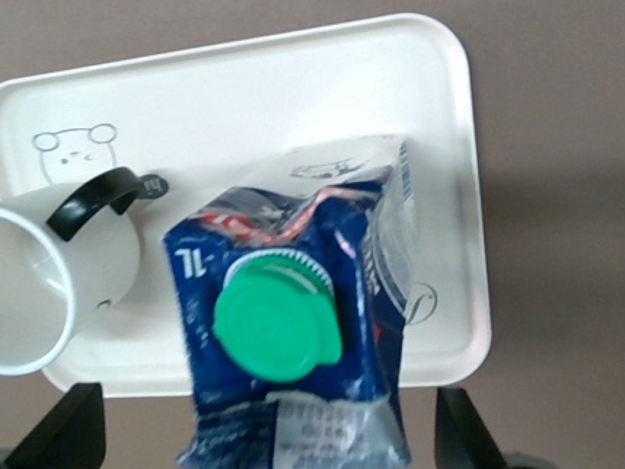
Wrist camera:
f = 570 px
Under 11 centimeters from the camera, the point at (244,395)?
no
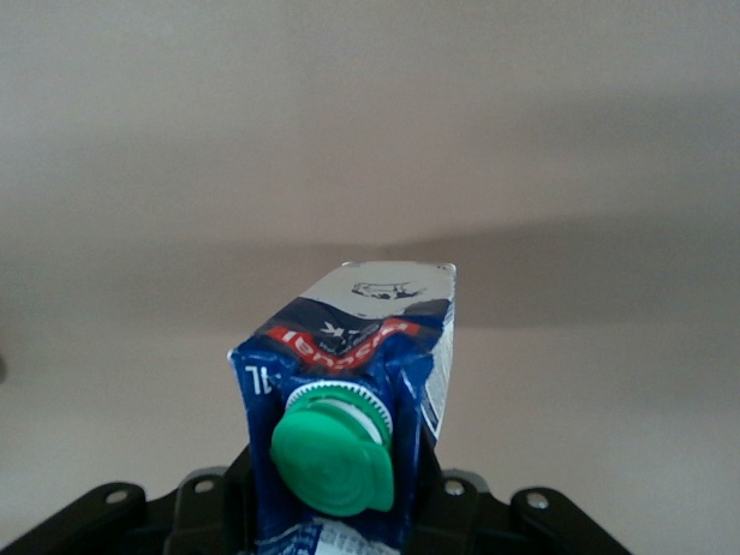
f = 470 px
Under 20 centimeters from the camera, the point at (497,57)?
no
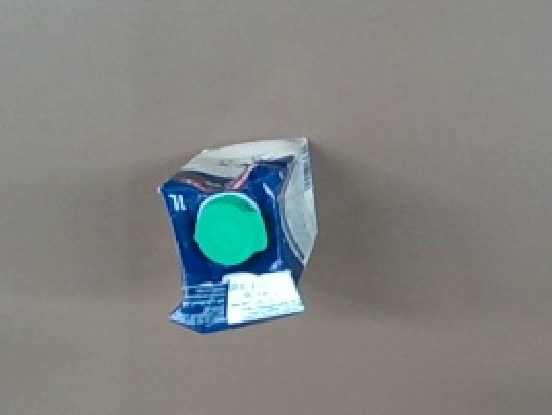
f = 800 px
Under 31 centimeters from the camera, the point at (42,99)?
no
